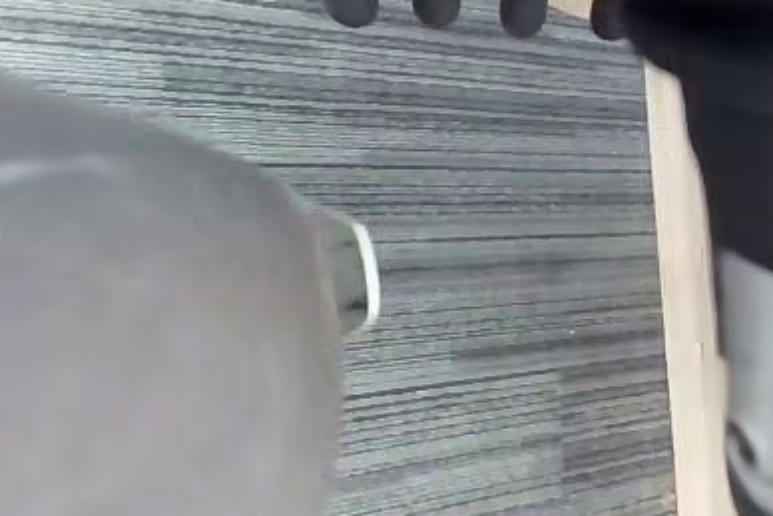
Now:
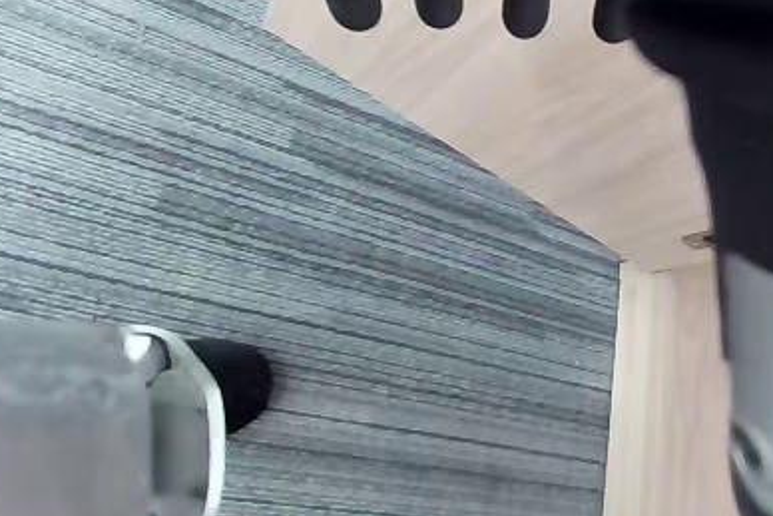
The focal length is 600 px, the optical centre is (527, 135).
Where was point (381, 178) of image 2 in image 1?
hidden
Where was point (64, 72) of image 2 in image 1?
out of view
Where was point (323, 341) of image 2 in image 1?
[364, 178]
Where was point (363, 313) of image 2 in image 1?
[396, 147]
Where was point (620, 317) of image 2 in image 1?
[649, 102]
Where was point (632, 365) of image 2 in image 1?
[668, 143]
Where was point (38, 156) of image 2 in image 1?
[34, 62]
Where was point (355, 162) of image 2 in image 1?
hidden
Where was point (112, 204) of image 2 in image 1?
[122, 92]
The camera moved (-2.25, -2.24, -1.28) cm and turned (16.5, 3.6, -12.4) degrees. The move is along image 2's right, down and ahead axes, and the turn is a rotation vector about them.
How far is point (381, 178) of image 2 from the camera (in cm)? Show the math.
Match in image 1: hidden, so can't triangulate
Estimated depth ≈ 53.0 cm
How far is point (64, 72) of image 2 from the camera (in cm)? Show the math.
Match in image 1: out of view, so can't triangulate
Estimated depth ≈ 43.6 cm
